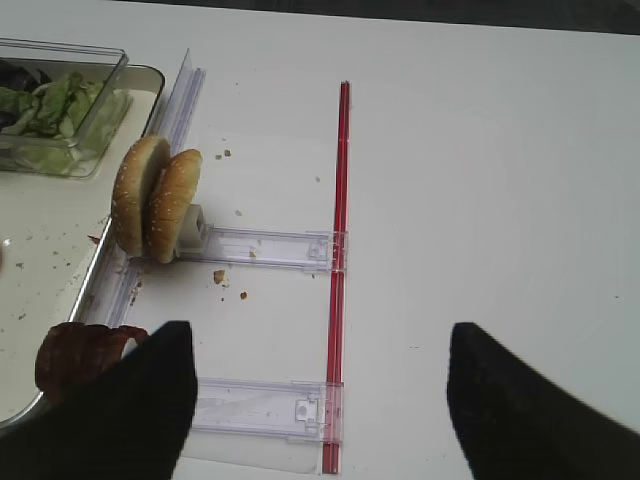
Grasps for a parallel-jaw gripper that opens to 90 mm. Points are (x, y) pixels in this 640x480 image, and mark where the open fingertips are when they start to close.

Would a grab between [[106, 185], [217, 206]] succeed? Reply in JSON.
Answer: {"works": true}

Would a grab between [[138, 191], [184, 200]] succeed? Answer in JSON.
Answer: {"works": false, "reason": "too_narrow"}

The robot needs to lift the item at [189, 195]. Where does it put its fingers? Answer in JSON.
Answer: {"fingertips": [[97, 214], [220, 177]]}

